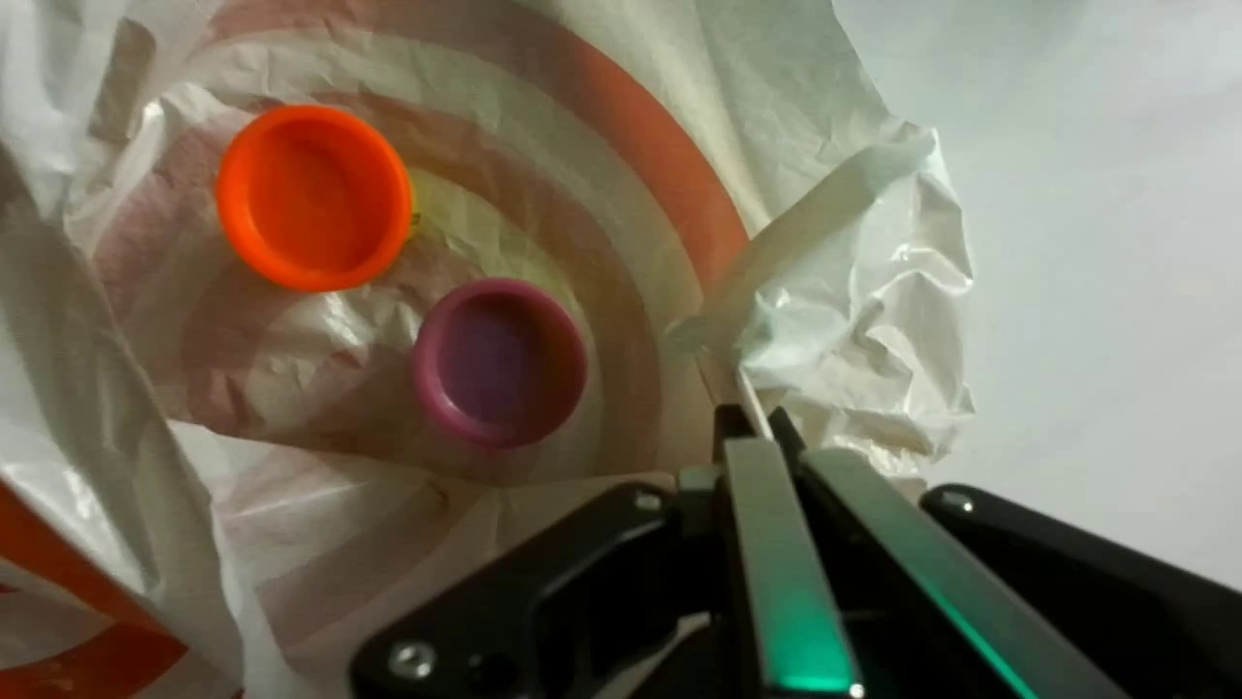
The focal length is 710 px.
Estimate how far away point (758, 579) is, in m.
0.092
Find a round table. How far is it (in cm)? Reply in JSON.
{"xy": [1106, 320], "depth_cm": 27.7}
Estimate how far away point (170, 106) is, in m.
0.237
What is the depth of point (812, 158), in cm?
24.9
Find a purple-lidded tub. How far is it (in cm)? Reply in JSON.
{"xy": [500, 364], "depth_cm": 21.7}
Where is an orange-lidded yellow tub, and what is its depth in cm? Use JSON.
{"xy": [314, 200], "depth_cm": 20.3}
